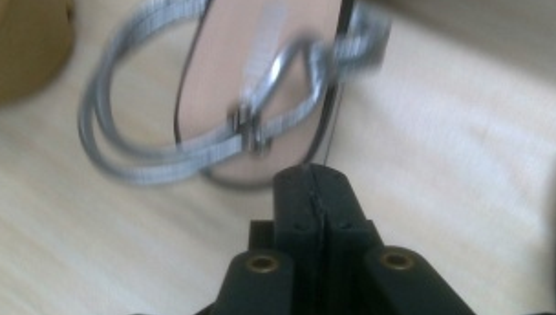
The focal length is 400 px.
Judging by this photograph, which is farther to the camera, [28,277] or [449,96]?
[28,277]

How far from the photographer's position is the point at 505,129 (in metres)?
0.17

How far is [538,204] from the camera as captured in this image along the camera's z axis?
6.43 inches

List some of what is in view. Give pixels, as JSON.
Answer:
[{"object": "silver-strapped sandal", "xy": [267, 61]}]

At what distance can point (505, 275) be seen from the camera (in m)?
0.16

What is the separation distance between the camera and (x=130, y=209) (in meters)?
0.19

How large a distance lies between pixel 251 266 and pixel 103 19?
0.598 ft

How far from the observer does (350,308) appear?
3.05 inches

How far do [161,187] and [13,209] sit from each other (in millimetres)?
84

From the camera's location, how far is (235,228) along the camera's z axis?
18.3 cm

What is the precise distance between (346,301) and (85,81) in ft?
0.59

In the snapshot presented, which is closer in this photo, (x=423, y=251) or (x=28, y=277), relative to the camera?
(x=423, y=251)

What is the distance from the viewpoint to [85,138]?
0.654 ft

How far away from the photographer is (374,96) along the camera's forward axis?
0.585 ft

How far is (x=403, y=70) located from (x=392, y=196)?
5.6cm

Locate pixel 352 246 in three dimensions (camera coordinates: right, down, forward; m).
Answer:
(0.014, 0.017, 0.077)

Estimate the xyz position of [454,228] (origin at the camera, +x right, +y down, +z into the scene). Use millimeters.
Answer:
(74, 30, 168)
